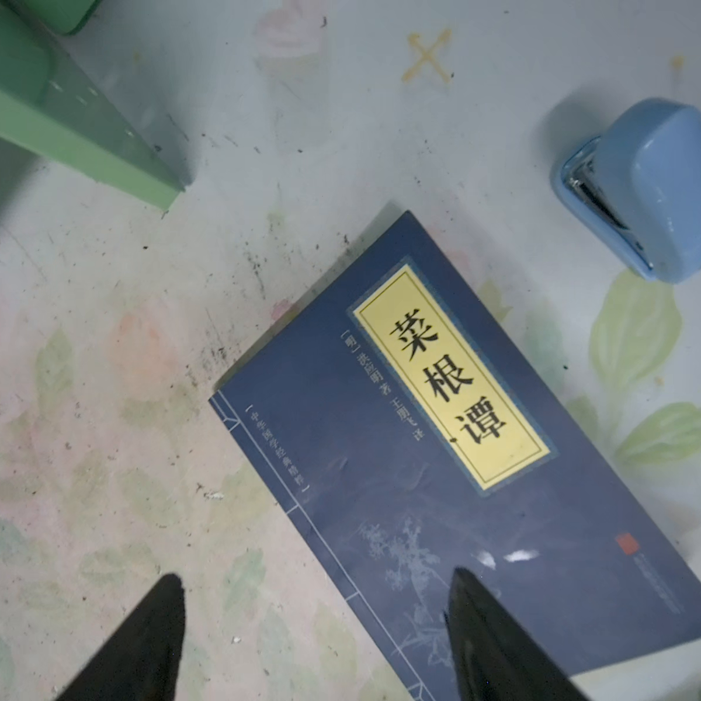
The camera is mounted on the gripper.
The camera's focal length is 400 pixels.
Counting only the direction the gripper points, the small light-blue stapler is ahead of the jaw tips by 8 centimetres.
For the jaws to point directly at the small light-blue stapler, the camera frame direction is up.
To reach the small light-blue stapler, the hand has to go right.
